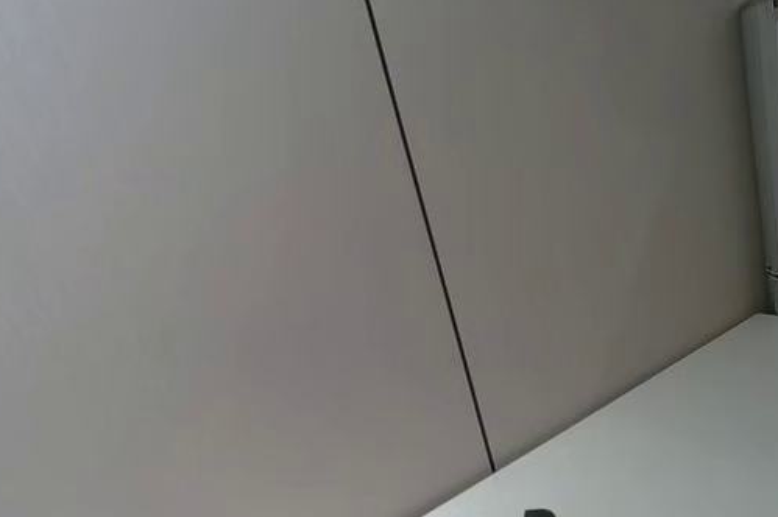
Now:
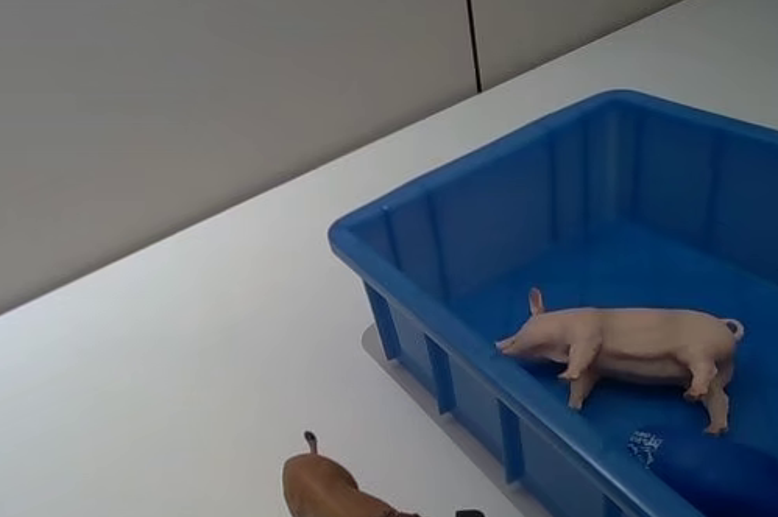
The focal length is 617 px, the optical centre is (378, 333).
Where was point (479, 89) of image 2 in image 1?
[492, 468]
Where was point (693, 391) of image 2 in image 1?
out of view
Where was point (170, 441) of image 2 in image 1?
out of view
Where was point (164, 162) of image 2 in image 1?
out of view
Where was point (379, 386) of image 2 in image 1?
out of view
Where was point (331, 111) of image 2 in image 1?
[361, 509]
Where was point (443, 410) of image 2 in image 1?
out of view
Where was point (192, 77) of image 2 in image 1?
[242, 503]
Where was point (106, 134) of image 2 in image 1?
out of view
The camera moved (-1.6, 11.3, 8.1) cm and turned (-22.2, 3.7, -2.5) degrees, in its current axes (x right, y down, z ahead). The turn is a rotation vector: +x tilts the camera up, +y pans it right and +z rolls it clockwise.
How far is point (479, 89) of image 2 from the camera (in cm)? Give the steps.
In image 1: (492, 468)
Lens distortion: small
Corrected for the turn = (492, 468) rotated by (22.2, -3.7, 2.5) degrees = (449, 230)
Disparity in y = 230 - 89 = 141 px
Pixels from centre = 230 - 333 = -103 px
Depth = (focal length * move down - pixels from centre * move ahead) / disparity = (617 * 11.3 - (-103) * 8.1) / 141 = (6972.1 - (-834.3)) / 141 = 7806.4 / 141 = 55.4 cm
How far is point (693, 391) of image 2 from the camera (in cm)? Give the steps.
In image 1: out of view, so can't triangulate
Estimated depth: about 21.8 cm
